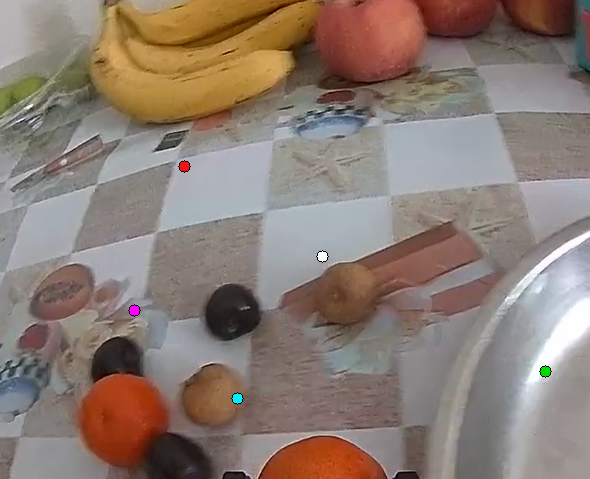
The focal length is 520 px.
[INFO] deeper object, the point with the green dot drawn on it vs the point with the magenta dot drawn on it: point with the magenta dot drawn on it
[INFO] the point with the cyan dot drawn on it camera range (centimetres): 19.9
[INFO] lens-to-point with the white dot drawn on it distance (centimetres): 25.1
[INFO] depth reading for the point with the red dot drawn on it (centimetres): 33.1
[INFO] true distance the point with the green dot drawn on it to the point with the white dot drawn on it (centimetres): 11.8
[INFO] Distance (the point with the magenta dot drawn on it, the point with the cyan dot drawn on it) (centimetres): 9.6
